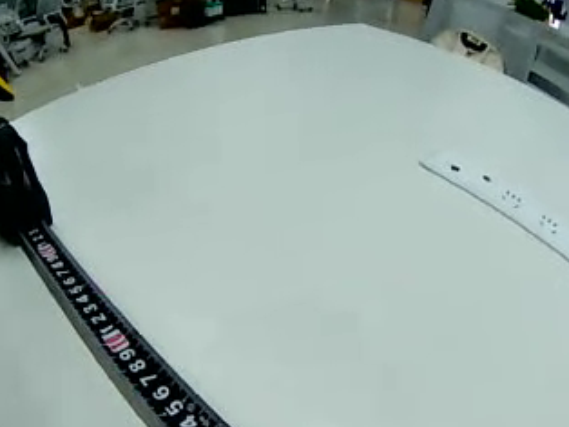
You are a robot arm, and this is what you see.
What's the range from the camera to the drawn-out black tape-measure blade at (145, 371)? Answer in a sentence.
From where the picture was taken, the drawn-out black tape-measure blade at (145, 371) is about 15.9 cm away.

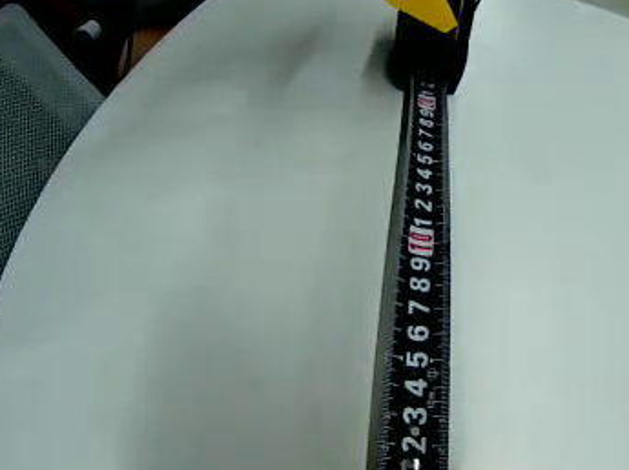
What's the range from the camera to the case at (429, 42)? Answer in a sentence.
From where the picture was taken, the case at (429, 42) is about 20.2 cm away.

